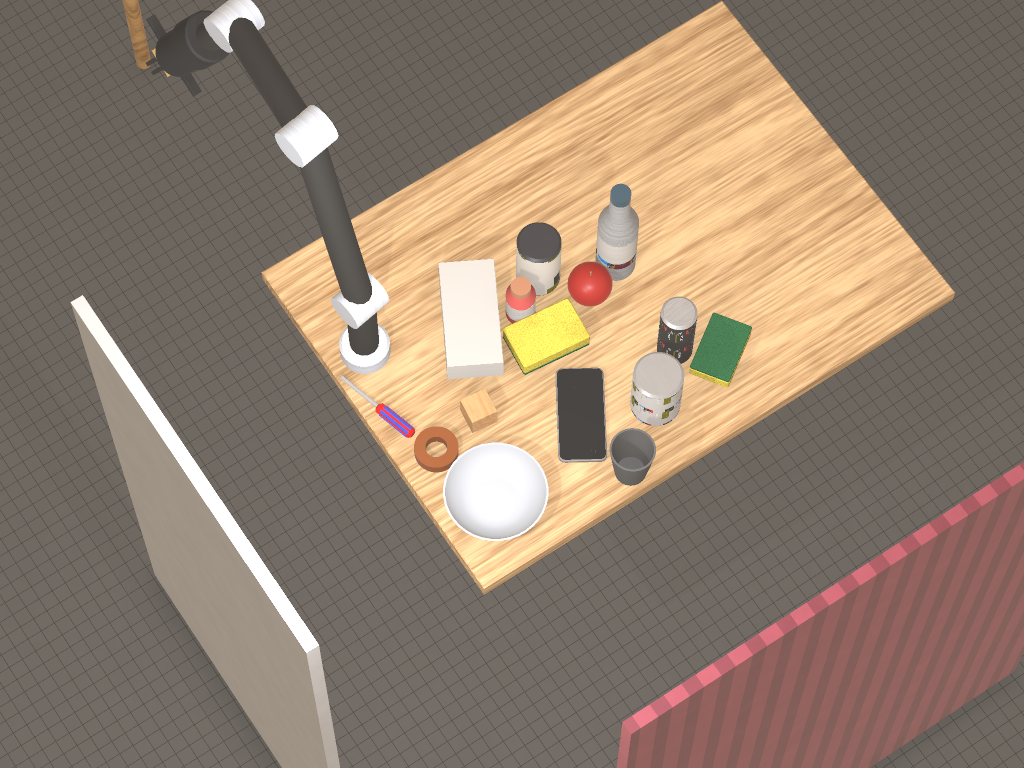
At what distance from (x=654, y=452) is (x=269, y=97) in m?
0.78

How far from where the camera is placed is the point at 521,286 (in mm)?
4454

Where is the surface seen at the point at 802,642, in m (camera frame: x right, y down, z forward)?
(0.392, 0.349, 4.120)

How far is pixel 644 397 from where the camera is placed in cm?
437.9

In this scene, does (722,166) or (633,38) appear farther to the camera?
(633,38)

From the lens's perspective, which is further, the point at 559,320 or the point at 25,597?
the point at 25,597

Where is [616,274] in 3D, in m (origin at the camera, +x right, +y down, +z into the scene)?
(0.155, -0.163, 4.539)

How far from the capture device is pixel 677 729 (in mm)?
4101

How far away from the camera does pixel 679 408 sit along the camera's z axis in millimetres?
4462

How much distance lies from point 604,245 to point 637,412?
0.819 ft

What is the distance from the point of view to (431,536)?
537.4cm

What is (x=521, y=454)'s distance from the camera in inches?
173.85

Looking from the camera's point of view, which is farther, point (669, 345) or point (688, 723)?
point (669, 345)

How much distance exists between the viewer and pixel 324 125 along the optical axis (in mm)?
3990

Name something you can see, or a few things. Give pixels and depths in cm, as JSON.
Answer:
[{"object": "box", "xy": [471, 319], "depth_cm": 448.0}, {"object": "can", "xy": [539, 256], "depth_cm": 443.9}]

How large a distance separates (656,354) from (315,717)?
2.354 ft

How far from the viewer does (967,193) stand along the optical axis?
564.4cm

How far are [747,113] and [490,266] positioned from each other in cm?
48.6
